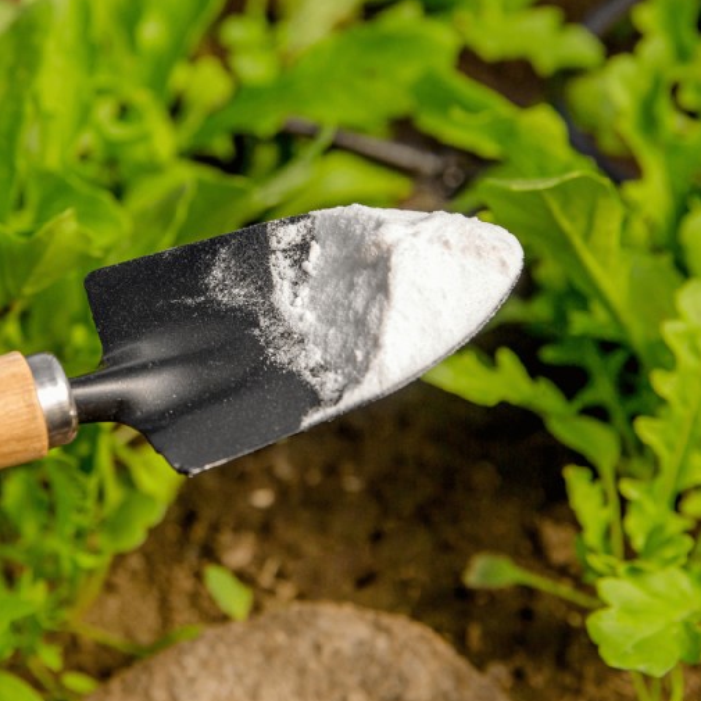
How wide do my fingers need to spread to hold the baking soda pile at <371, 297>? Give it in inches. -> The baking soda pile at <371, 297>: about 1.7 inches.
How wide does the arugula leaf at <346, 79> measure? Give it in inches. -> About 1.3 inches, judging by the image.
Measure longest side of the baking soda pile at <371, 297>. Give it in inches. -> My estimate is 2.7 inches.
